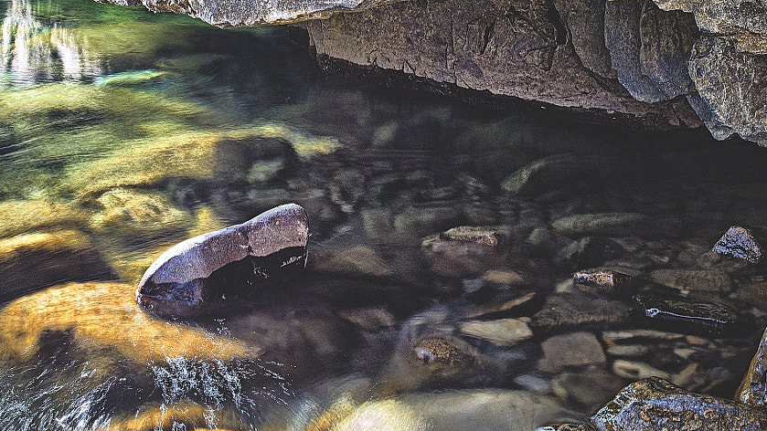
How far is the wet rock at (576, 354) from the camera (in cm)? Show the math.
Edge pixels: (537, 366), (605, 355)
True size ≈ 39.9 cm
Apparent size = √((605 - 537)² + (366 - 355)²) = 69 px
Focal length ≈ 840 px
Depth = focal length × true size / apparent size = 840 × 39.9 / 69 = 485.7 cm
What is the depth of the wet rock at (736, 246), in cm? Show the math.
Edge pixels: (714, 245), (762, 258)
True size ≈ 34.7 cm
Apparent size = √((762 - 714)² + (258 - 245)²) = 50 px
Depth = focal length × true size / apparent size = 840 × 34.7 / 50 = 583.0 cm
